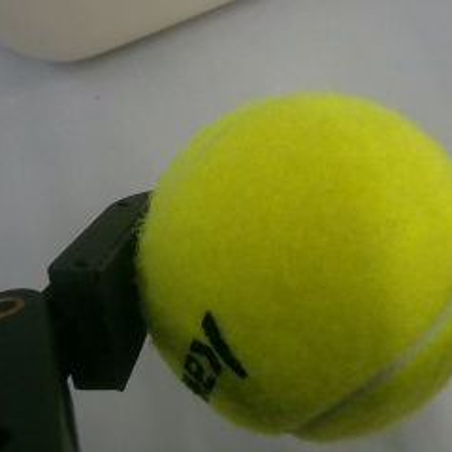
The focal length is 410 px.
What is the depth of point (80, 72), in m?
0.159
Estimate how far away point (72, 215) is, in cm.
15.1
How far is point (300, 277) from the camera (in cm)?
6.4
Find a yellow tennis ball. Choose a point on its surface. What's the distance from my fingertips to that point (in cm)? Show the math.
Where the fingertips would meet: at (304, 249), depth ≈ 11.2 cm
Yellow tennis ball: at (313, 257), depth ≈ 6.4 cm
Forward = object depth − fingertip depth = 6.4 − 11.2 = -4.8 cm
Right of the fingertips ≈ -0.2 cm
Down from the fingertips ≈ -0.2 cm
Total distance = √(forward² + right² + down²) = √((-4.8)² + (-0.2)² + (-0.2)²) = 4.8 cm
